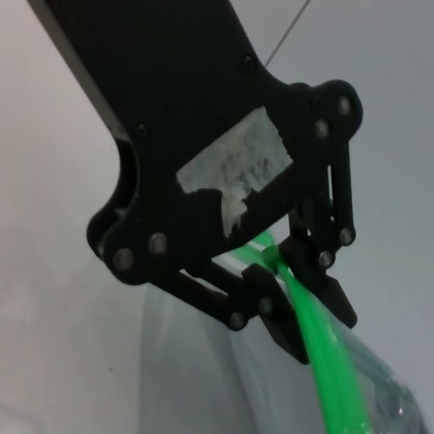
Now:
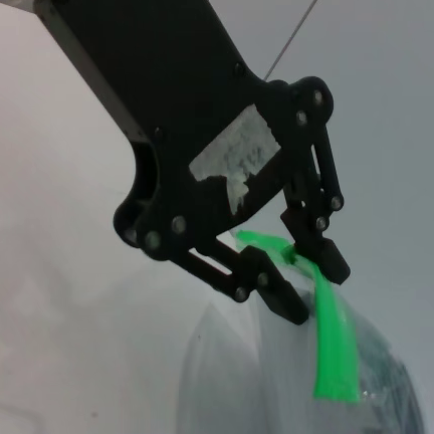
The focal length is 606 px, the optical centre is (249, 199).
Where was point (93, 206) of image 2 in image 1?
[105, 159]
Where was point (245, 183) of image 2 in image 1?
moved
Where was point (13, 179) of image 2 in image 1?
[24, 128]
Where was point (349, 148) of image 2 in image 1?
[367, 104]
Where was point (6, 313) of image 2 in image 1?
[19, 259]
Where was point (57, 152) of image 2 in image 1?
[68, 104]
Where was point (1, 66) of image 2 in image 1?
[10, 17]
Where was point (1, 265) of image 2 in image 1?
[13, 212]
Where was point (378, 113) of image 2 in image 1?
[398, 67]
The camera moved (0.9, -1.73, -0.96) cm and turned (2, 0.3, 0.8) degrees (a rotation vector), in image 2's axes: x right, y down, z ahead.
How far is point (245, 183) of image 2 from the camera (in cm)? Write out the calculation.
Match in image 1: it moved, so can't triangulate
Depth by eye ≈ 18.5 cm
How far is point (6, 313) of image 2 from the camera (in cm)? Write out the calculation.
Match in image 1: (19, 259)
Lens distortion: small
Without the rotation = (19, 259) rotated by (-2, -0.3, -0.8) degrees = (15, 284)
Disparity in y = 284 − 313 = -29 px
Pixels from centre = 284 − 199 = 85 px
Depth = (focal length × move down − pixels from centre × move ahead) ÷ disparity = (606 × (-1.73) − 85 × (-0.96)) ÷ (-29) = (-1048.38 − (-81.6)) ÷ (-29) = -966.78 ÷ (-29) = 33.3 cm
